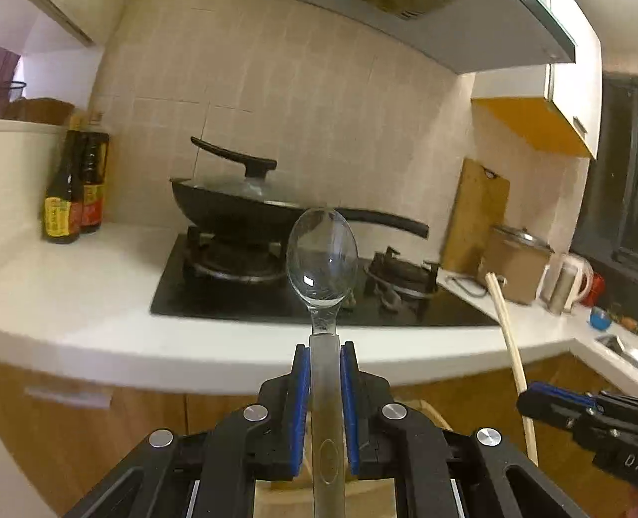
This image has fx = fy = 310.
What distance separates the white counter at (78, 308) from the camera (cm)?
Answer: 32 cm
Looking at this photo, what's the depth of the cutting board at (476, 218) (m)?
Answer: 1.12 m
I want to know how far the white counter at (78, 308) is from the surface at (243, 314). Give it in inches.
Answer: 10 in
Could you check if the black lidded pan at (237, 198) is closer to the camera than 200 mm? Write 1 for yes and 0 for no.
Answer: 0
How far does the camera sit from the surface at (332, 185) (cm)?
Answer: 93 cm
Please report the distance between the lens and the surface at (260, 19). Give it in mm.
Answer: 679 mm
